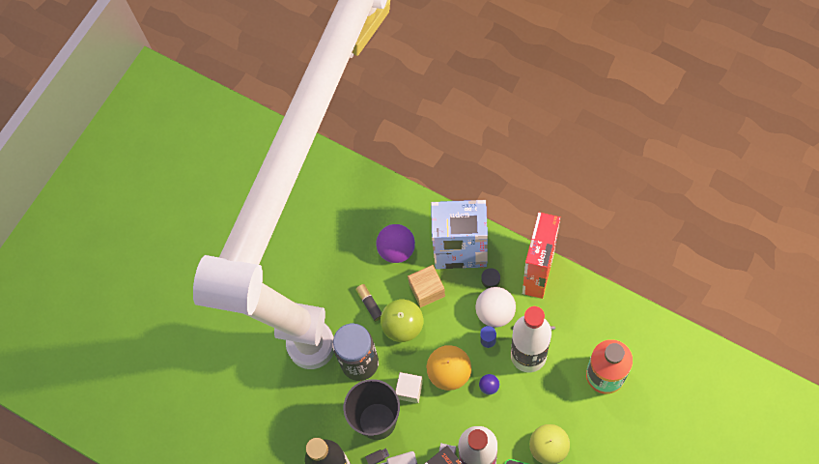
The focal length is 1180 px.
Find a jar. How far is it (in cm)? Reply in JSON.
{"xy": [355, 352], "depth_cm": 185.2}
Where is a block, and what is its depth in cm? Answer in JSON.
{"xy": [426, 286], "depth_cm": 198.0}
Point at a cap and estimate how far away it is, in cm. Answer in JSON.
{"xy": [491, 277], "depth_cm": 201.2}
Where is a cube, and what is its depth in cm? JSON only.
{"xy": [409, 388], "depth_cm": 193.1}
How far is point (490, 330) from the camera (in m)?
1.96
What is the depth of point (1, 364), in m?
2.02
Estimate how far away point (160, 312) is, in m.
2.04
